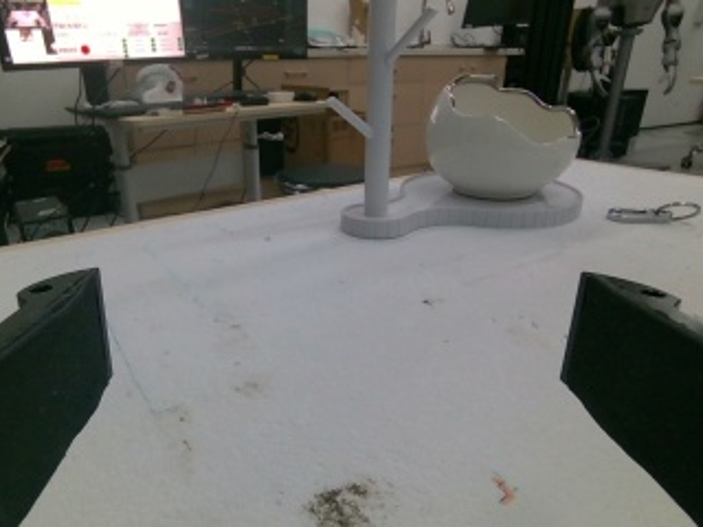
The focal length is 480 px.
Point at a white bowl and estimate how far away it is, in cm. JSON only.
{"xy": [501, 137], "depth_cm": 39.5}
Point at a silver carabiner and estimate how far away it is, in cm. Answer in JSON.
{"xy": [657, 214], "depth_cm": 42.4}
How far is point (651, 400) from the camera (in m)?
0.07
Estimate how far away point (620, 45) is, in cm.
291.3
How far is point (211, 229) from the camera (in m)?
0.42
